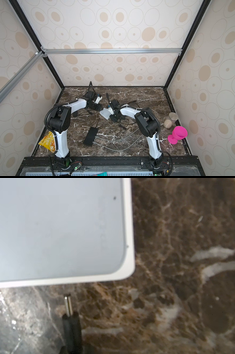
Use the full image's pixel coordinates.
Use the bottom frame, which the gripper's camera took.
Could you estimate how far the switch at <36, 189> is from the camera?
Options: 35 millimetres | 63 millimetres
63 millimetres
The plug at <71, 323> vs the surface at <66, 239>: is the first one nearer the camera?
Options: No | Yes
No
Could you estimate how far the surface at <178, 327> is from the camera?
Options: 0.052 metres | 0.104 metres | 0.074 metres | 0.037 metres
0.104 metres
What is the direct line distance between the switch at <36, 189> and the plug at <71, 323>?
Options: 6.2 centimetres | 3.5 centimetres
6.2 centimetres
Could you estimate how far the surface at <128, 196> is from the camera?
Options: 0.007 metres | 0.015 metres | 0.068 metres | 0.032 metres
0.068 metres
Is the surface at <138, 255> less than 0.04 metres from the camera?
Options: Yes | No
No
